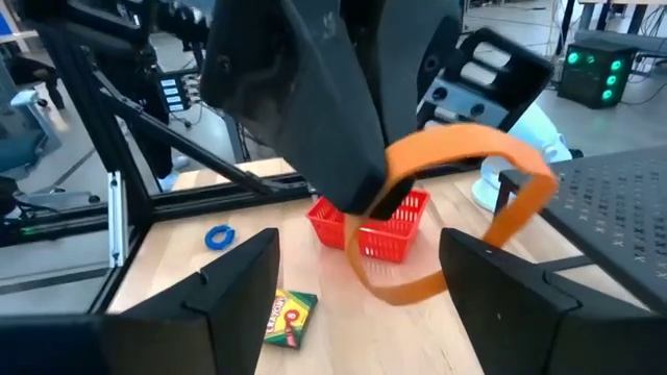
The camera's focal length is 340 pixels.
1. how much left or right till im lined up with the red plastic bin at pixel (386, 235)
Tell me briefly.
Best guess: 5.8 cm to the right.
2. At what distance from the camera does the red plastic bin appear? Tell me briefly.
Somewhere near 43.4 cm.
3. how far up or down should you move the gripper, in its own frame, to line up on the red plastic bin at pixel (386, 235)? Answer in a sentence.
You'd move 15.7 cm down.
